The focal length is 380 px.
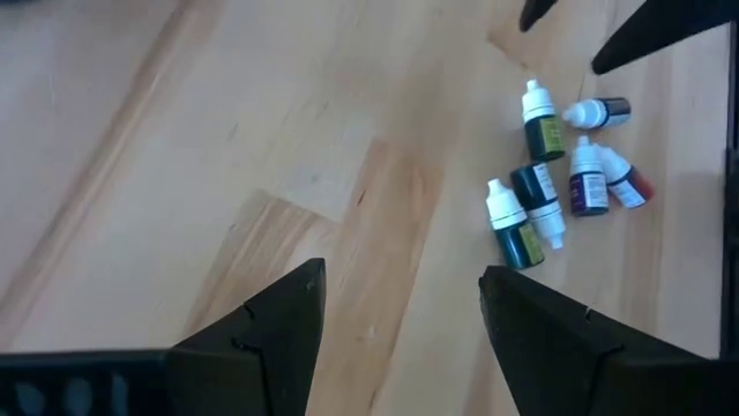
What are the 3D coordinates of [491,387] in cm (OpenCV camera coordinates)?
(5.9, 8.7, 18.5)

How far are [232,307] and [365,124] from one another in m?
0.104

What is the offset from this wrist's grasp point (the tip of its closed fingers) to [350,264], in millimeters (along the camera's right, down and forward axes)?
(-20, 5, 61)

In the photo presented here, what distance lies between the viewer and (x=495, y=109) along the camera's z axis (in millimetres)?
219

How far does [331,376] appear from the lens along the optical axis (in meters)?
0.159

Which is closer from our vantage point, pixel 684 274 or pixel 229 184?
pixel 229 184

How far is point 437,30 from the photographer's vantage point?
0.703ft

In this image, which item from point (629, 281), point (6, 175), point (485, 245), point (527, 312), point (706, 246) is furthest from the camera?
point (706, 246)

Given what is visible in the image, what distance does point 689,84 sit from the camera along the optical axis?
296 millimetres

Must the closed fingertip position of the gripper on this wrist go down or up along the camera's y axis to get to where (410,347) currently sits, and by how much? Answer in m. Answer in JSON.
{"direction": "down", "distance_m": 0.044}

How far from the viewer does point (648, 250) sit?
244mm

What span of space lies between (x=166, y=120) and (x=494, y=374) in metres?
0.192

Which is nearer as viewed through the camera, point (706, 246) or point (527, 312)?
point (527, 312)

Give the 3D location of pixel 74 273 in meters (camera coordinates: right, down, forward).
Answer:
(-0.108, 0.022, 0.134)

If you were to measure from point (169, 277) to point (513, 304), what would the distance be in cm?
12.6

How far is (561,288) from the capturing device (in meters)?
0.212

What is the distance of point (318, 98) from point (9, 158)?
4.71 inches

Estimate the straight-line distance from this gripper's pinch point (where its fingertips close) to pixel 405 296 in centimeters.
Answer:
7.1

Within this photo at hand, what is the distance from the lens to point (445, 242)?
7.50 inches

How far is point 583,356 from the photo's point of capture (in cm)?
6.4

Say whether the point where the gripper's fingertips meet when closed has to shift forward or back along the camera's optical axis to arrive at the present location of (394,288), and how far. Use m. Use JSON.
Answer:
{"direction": "forward", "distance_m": 0.067}

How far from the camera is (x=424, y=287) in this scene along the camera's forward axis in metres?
0.182

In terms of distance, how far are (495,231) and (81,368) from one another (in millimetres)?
185

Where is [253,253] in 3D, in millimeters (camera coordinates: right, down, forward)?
(-50, 18, 157)

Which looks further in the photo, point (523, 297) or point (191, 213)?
point (191, 213)

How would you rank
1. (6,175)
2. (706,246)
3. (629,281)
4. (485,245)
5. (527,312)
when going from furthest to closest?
(706,246)
(629,281)
(485,245)
(6,175)
(527,312)

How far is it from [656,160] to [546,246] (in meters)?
0.128
